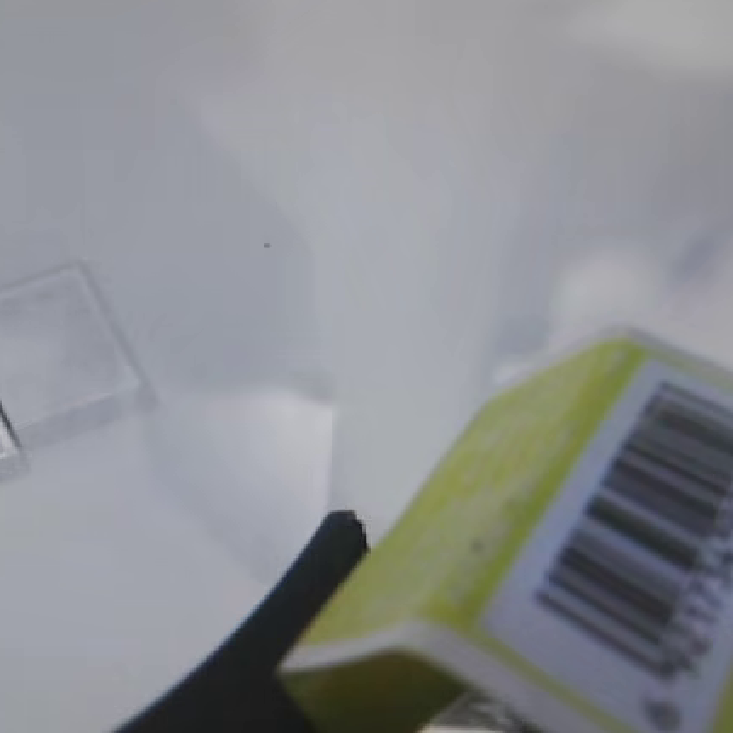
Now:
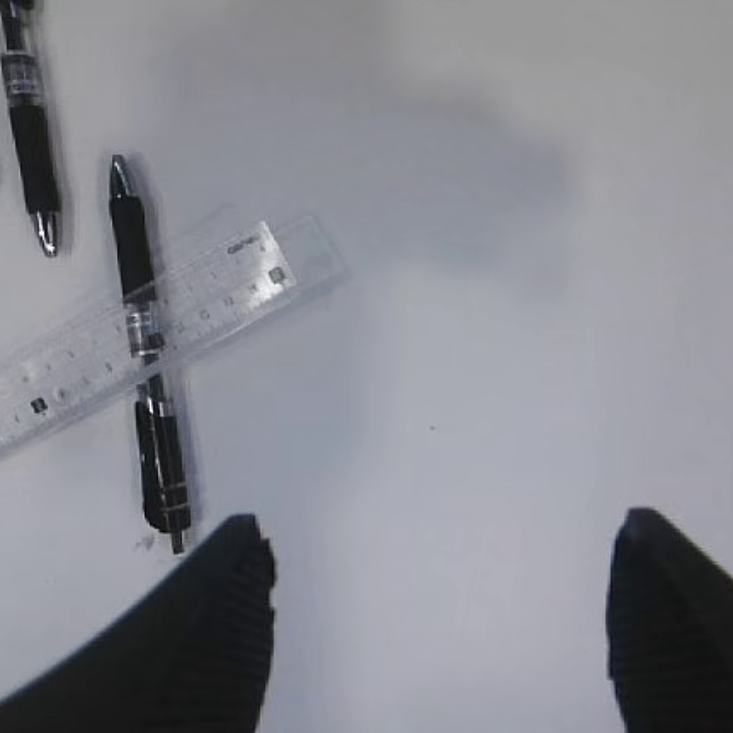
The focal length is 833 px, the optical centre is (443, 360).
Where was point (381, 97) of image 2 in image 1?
[256, 46]
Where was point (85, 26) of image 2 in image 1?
out of view
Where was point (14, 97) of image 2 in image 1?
out of view
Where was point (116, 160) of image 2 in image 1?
out of view
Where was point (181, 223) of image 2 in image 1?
out of view
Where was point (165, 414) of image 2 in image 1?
out of view
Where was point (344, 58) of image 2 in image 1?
out of view
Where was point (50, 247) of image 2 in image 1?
out of view
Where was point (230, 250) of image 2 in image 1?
out of view
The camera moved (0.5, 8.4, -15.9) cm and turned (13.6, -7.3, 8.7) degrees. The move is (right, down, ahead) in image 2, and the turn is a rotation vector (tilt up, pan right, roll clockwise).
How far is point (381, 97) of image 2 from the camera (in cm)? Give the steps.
Same point in image 1: (256, 46)
Lens distortion: small
Corrected for the turn = (256, 46) rotated by (-13.6, 7.3, -8.7) degrees = (345, 282)
Parallax in y = 282 − 97 = 185 px
Pixels from centre = 282 − 360 = -78 px
Depth = (focal length × move down − pixels from centre × move ahead) ÷ parallax = (833 × 8.4 − (-78) × (-15.9)) ÷ 185 = (6997.2 − 1240.2) ÷ 185 = 5757 ÷ 185 = 31.1 cm
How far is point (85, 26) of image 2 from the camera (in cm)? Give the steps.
Same point in image 1: out of view, so can't triangulate
Depth ≈ 30.9 cm
